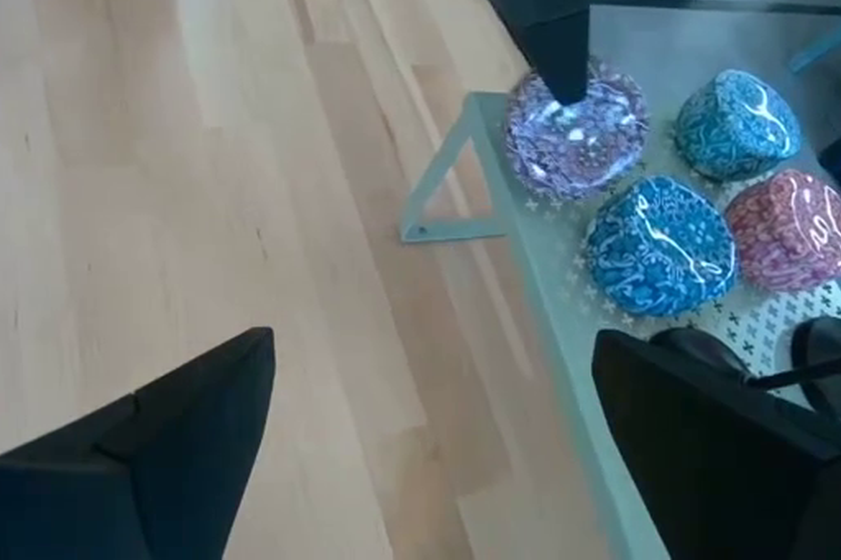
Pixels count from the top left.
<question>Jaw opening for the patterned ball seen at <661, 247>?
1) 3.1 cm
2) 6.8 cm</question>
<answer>2</answer>
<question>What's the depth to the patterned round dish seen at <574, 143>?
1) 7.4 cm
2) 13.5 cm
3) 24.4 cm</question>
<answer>3</answer>
